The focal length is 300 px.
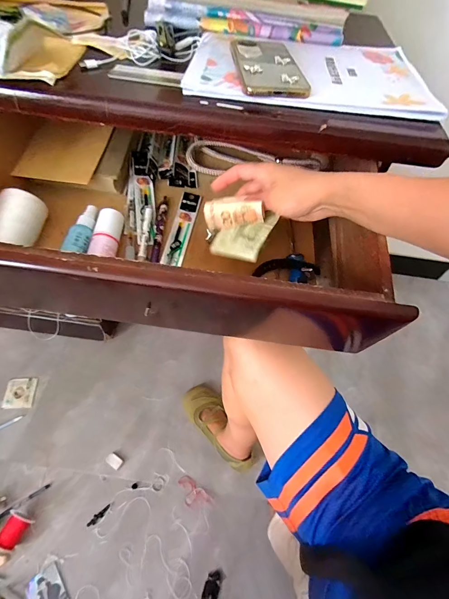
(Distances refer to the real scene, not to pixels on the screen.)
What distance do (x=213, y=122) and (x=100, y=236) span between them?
0.200 m

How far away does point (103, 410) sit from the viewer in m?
0.804

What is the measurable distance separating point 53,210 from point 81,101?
0.173 meters

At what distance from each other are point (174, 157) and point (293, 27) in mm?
255

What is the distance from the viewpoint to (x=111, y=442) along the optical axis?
75.8cm

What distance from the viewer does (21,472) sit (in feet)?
2.325

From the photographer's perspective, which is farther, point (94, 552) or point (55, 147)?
point (94, 552)

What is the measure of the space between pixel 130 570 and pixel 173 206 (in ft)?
2.445

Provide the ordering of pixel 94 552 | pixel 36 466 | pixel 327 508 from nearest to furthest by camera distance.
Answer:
pixel 327 508 → pixel 94 552 → pixel 36 466

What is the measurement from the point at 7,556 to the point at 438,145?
101.7cm

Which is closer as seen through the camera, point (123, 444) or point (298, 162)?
point (298, 162)

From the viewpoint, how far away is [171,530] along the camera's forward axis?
0.667 metres

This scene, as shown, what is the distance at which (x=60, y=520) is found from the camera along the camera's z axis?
0.656 meters

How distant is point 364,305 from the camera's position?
273 millimetres

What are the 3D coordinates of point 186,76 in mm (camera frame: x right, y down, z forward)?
(-45, -261, 349)

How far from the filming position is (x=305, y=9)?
1.455 feet

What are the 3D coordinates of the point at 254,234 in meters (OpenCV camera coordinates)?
(0.036, -0.078, 0.356)

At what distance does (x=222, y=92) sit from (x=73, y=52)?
21.6cm

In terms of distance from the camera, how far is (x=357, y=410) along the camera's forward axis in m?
0.882

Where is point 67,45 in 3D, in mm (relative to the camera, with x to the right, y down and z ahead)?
(-201, -324, 381)

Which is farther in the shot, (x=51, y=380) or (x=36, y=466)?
(x=51, y=380)

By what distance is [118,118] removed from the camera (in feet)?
1.086

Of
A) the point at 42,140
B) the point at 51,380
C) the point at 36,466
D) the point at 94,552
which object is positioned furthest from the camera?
the point at 51,380
